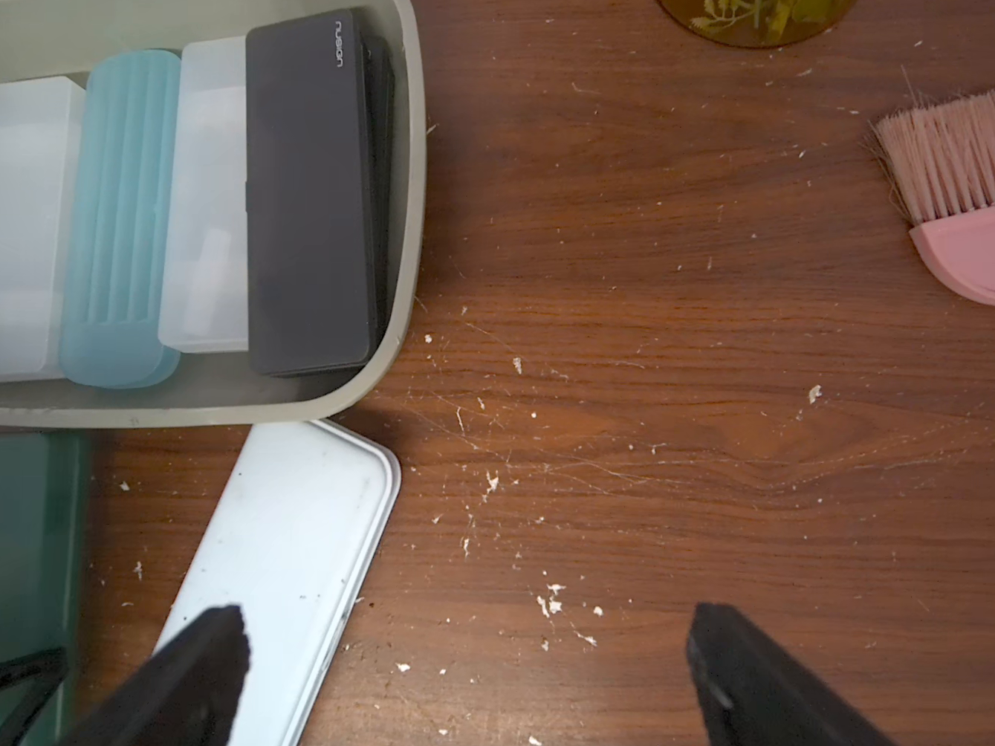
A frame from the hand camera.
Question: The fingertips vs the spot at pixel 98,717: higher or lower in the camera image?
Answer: Higher

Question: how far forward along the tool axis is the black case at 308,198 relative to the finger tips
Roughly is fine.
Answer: 23 cm

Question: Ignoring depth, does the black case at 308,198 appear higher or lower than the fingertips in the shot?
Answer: Higher

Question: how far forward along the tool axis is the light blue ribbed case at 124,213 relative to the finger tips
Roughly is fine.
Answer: 27 cm

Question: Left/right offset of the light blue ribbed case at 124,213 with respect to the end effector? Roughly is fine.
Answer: Left: 21 cm

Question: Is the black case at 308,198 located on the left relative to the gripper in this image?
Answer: Yes

